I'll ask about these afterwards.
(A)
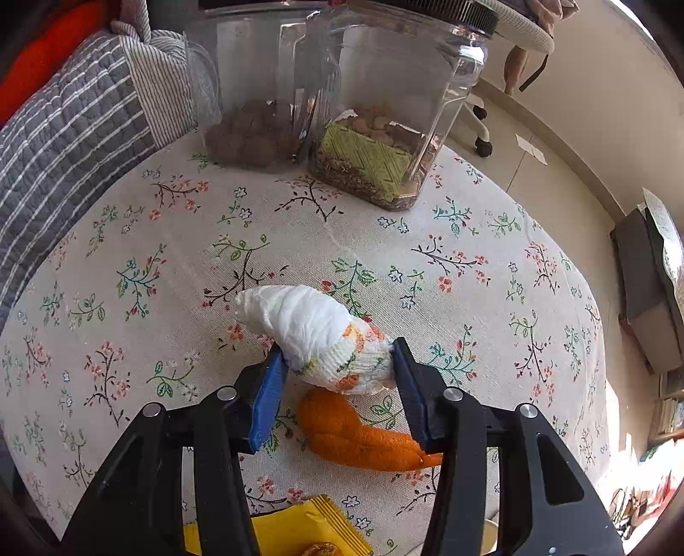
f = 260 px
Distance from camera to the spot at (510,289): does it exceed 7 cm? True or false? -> True
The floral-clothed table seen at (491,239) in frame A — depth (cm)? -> 19.4 cm
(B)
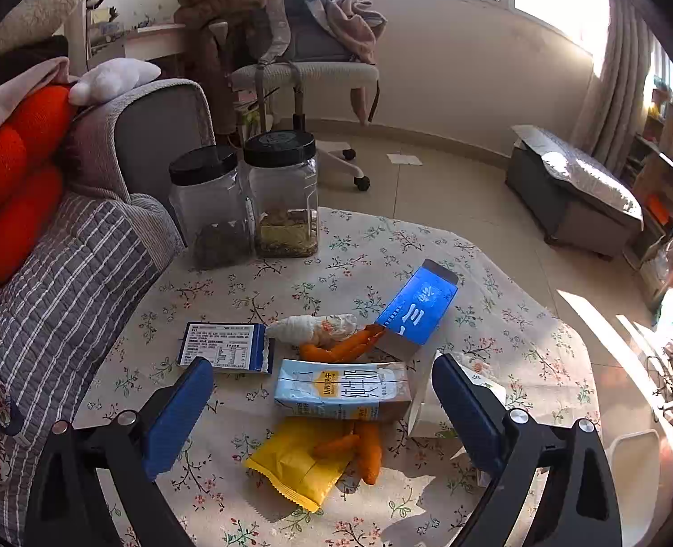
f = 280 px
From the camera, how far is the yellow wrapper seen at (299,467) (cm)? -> 19.1 cm
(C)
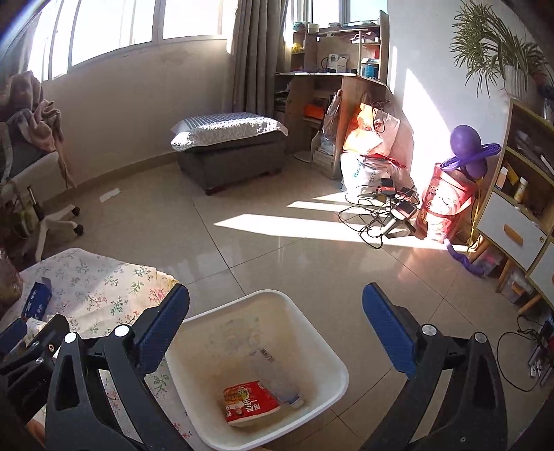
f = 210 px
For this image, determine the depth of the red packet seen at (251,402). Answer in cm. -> 31.5 cm
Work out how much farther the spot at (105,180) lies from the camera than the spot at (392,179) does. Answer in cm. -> 23.9 cm
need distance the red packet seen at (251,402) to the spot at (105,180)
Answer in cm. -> 183.6 cm
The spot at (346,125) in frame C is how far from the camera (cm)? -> 114.6 cm
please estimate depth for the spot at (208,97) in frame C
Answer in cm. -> 147.6 cm
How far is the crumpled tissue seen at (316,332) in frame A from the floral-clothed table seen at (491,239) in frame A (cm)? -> 17.2 cm
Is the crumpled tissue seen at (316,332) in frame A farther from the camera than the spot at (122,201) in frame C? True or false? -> False
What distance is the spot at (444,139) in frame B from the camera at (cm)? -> 143.9 cm
